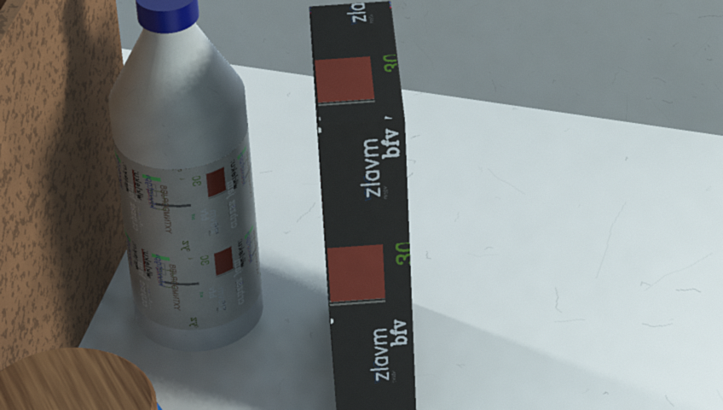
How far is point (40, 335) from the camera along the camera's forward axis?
1.31 meters

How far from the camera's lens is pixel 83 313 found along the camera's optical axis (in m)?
1.37

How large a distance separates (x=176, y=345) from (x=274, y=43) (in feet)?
1.62

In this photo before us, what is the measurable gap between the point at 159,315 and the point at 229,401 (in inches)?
2.38

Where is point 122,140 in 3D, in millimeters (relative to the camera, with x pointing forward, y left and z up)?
(1294, 118, 32)

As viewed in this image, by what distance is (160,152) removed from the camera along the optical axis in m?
1.28

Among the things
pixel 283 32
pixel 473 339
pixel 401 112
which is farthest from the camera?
pixel 283 32

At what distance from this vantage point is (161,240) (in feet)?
4.33

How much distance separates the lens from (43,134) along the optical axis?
1.28 meters

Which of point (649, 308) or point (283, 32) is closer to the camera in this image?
point (649, 308)

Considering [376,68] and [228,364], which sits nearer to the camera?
[376,68]

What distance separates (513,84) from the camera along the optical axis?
1.78m

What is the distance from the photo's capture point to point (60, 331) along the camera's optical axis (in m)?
1.34

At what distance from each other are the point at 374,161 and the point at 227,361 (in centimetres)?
19.4

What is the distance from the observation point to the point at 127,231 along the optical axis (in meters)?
1.34

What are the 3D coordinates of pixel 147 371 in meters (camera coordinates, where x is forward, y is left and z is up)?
(1.354, 0.110, -0.085)

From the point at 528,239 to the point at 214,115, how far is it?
0.23m
